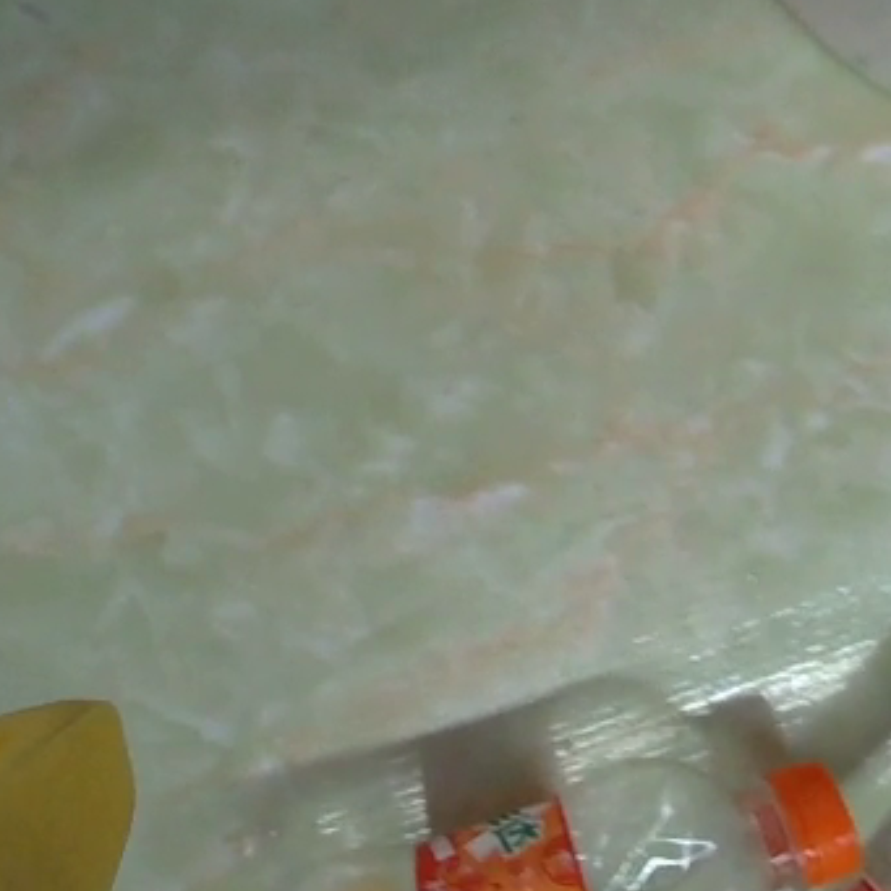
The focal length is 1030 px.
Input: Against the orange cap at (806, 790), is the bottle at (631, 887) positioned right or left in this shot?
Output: left
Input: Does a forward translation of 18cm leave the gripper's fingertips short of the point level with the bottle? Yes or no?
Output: no
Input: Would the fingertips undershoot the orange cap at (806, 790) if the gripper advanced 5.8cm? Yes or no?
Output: yes
